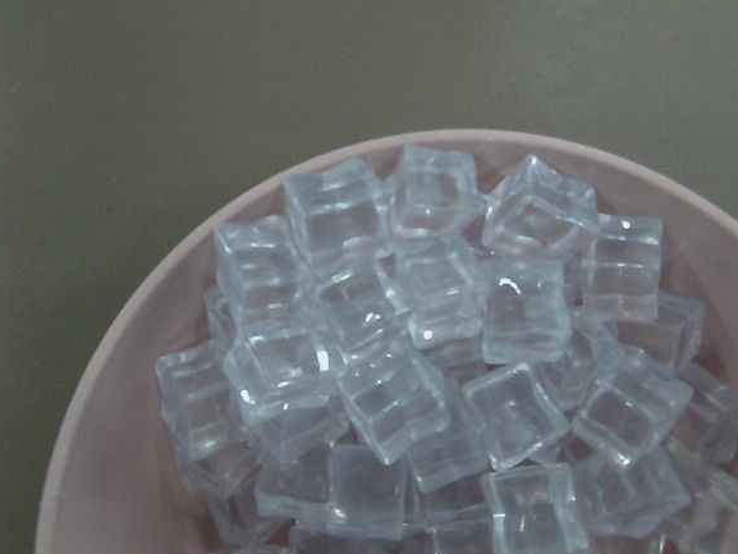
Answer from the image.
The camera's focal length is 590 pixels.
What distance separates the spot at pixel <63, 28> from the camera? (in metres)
0.291 metres.
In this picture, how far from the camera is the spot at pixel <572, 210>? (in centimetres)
16.1 centimetres.
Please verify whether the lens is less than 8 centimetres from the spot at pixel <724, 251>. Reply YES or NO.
NO.
